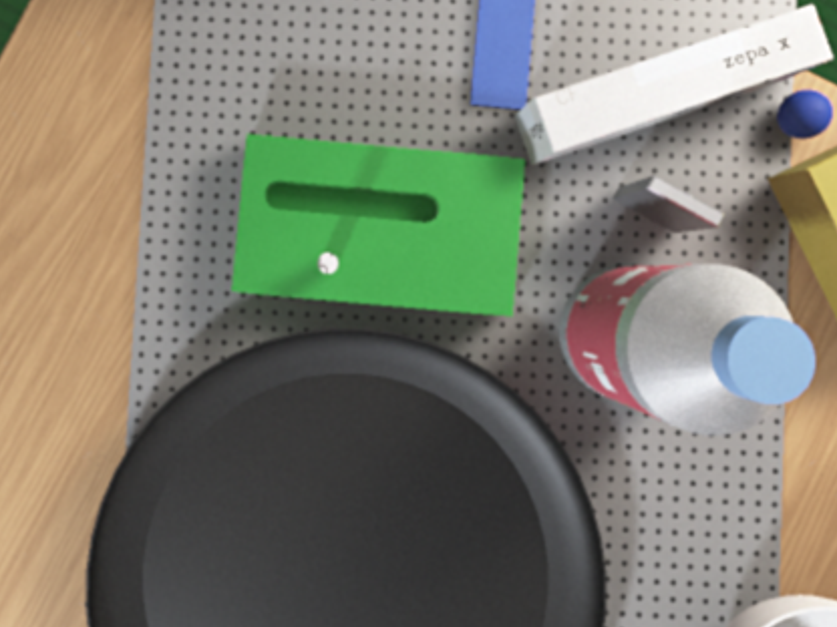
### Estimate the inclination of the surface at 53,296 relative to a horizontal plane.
0 deg

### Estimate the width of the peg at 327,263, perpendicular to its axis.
9 mm

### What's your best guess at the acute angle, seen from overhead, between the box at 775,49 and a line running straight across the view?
19 deg

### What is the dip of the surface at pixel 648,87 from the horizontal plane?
0 deg

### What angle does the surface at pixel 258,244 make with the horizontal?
0 deg

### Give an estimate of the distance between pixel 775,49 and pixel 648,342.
172 mm

